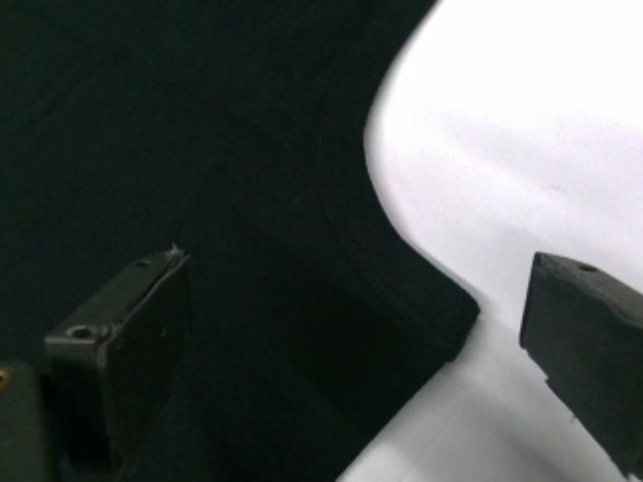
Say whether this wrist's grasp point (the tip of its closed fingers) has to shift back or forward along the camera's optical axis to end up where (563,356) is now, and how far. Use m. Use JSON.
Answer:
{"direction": "back", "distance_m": 0.029}

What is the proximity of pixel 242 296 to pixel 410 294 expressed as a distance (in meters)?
0.051

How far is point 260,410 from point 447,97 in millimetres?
119

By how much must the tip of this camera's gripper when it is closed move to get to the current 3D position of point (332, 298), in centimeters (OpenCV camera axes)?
(-0.3, 1.0, 1.6)

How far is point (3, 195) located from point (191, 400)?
4.97 inches

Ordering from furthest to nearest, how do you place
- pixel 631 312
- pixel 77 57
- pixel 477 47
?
pixel 77 57
pixel 477 47
pixel 631 312

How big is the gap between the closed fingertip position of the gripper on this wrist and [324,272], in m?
0.021

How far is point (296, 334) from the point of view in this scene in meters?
0.127

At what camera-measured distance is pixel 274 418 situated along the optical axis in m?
0.119

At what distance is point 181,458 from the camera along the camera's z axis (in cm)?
12.0

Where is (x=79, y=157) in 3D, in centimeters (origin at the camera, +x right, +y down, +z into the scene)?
(-9.9, -3.4, 17.7)

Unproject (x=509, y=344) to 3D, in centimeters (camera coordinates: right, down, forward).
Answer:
(5.0, 2.8, 11.8)

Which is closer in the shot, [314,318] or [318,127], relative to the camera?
[314,318]

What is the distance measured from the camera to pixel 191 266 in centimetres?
14.3

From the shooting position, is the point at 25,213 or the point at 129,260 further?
the point at 25,213

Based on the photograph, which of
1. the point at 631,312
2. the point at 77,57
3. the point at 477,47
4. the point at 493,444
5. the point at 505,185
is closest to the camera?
the point at 631,312

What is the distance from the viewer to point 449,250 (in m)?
0.132

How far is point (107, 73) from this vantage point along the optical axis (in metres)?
0.194

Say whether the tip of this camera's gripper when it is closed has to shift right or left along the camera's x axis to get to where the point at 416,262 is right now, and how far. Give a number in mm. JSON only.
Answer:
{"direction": "right", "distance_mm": 21}

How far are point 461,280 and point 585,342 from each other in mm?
50

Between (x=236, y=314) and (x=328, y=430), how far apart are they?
0.142ft

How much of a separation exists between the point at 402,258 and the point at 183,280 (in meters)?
0.064

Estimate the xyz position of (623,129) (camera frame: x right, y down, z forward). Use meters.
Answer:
(0.092, -0.034, 0.134)

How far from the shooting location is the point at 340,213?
0.452 ft

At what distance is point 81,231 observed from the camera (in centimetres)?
16.0

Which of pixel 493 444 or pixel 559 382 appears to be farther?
pixel 493 444

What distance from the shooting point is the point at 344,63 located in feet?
0.536
